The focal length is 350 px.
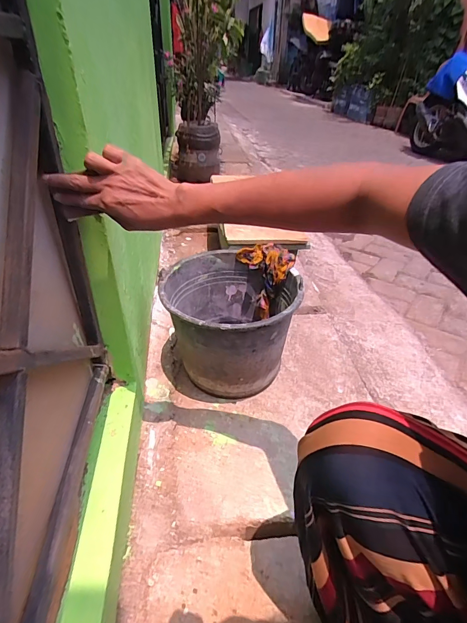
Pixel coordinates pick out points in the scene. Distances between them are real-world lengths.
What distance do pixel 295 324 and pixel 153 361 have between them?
42.7cm

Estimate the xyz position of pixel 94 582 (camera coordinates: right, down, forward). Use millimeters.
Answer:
(-171, 333, 434)

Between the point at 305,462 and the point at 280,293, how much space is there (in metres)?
0.549

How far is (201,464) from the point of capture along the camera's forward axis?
2.284 ft

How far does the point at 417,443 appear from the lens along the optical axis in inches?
12.02

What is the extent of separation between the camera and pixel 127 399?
0.665 m

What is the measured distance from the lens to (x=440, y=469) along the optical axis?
0.301 metres

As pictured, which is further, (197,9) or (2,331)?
(197,9)

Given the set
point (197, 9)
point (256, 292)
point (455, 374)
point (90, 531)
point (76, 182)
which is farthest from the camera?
point (197, 9)

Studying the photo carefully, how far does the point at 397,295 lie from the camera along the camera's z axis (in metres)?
1.386

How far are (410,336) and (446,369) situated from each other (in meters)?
0.142

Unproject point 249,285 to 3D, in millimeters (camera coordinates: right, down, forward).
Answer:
(42, -66, 897)

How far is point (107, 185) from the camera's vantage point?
1.363 ft

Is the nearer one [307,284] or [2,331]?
[2,331]

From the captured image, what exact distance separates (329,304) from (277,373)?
38.5 centimetres

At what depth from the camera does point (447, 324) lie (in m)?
1.226

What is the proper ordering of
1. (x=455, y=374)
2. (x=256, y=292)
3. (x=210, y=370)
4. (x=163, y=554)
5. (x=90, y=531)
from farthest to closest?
(x=455, y=374), (x=256, y=292), (x=210, y=370), (x=163, y=554), (x=90, y=531)

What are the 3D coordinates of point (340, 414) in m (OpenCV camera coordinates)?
(0.099, 0.095, 0.327)

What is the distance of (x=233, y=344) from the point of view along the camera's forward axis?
68.7cm

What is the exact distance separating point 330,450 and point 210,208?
289mm

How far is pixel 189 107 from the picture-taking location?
2311 mm

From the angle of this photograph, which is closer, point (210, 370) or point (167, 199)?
point (167, 199)

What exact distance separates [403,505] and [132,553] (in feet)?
1.482
